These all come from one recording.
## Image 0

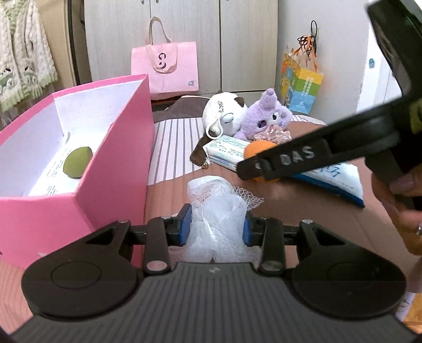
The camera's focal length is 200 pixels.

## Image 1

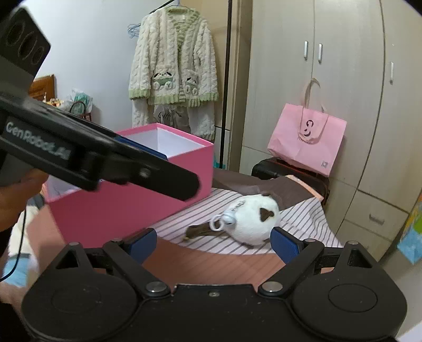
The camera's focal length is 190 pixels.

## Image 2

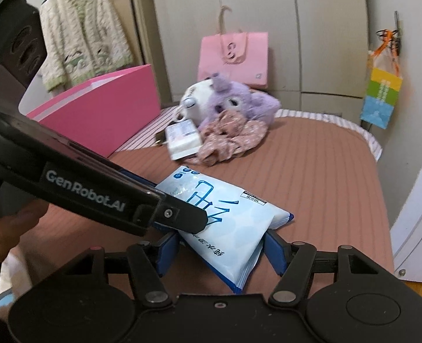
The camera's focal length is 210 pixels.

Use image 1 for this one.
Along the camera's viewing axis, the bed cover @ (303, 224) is 0.386m out.
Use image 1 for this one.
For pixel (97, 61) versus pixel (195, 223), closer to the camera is pixel (195, 223).
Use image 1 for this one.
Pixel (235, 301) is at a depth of 0.051m.
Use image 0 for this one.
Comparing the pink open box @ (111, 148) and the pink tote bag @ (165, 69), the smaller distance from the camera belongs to the pink open box.
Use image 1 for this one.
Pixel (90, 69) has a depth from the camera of 1.090m.
